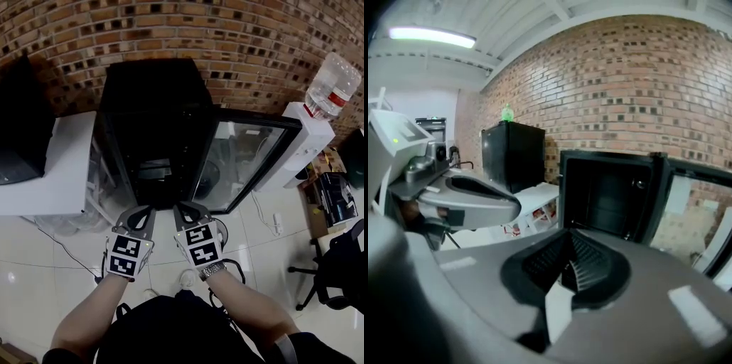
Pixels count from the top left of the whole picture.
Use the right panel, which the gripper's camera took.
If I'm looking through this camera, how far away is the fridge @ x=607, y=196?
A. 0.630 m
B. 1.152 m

A

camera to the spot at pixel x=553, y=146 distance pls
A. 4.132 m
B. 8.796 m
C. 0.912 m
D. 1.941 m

C

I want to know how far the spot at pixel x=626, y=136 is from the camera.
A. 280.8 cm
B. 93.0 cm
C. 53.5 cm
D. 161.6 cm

C

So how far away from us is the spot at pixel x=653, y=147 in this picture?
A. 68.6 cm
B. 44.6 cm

B

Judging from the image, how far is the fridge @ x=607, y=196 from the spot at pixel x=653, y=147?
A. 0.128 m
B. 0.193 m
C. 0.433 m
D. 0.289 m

C

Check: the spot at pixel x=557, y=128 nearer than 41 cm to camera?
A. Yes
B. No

B

